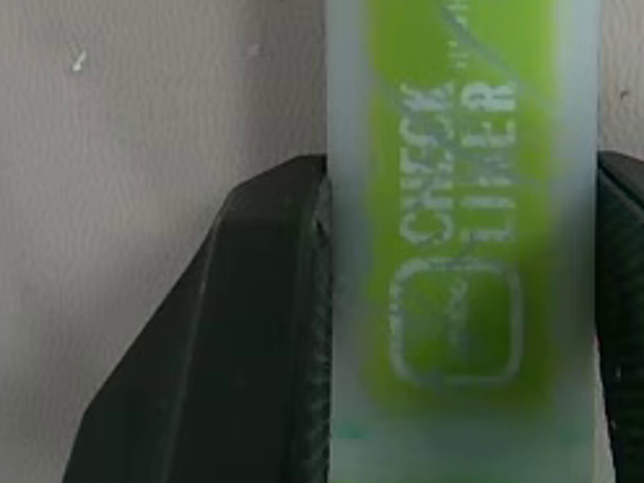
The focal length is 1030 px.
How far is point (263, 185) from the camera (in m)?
0.095
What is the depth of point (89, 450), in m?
0.066
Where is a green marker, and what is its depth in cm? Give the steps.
Pixel: (466, 237)
Edge pixels: (332, 181), (592, 182)
Apparent size = √((592 - 332)² + (182 - 181)²) = 260 px
True size ≈ 2.4 cm
Distance = focal length · true size / apparent size = 1030 · 2.4 / 260 = 9.5 cm
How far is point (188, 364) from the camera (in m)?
0.070
